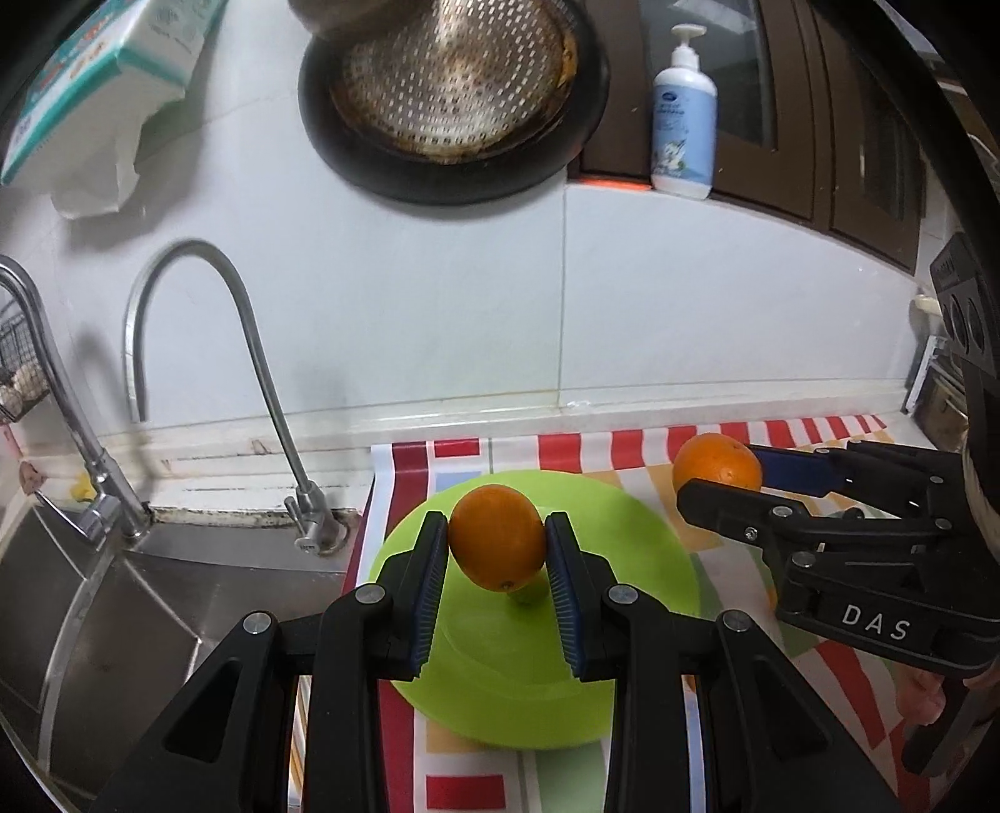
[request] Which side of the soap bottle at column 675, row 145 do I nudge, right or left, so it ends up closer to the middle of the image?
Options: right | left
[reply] right
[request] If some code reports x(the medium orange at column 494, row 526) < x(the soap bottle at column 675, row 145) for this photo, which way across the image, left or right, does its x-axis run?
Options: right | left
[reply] right
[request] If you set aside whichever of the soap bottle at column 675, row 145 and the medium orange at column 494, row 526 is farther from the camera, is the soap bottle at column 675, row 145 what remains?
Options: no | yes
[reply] no
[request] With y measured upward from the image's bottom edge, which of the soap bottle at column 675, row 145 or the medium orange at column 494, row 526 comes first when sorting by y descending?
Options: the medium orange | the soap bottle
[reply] the soap bottle
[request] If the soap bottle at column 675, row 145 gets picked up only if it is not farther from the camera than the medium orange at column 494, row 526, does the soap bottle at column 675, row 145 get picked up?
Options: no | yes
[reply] no
